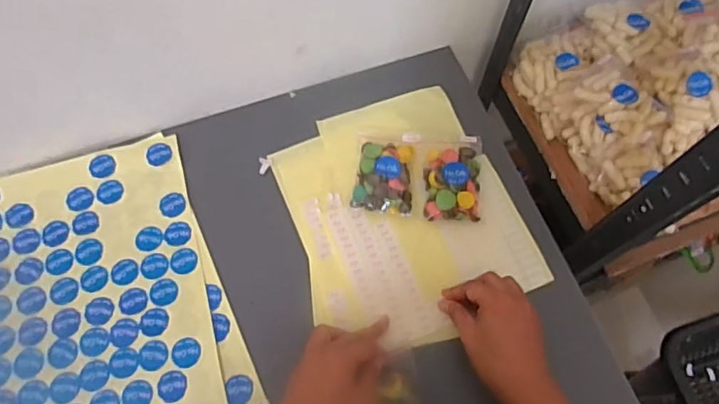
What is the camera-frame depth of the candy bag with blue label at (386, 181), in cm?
60.8
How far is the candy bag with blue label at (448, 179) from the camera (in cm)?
60.7
